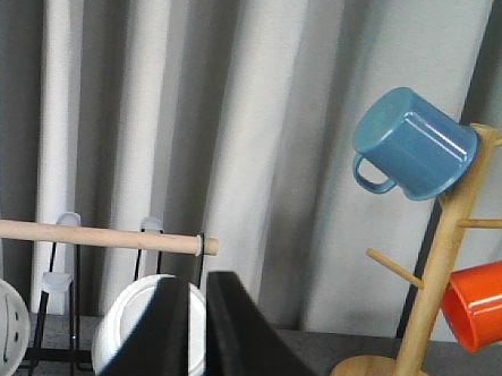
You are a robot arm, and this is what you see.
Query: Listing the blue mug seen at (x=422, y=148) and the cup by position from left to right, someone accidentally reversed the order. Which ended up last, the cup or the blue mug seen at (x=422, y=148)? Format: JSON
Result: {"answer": "the cup"}
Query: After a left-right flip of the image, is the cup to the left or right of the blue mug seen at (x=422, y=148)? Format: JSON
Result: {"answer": "right"}
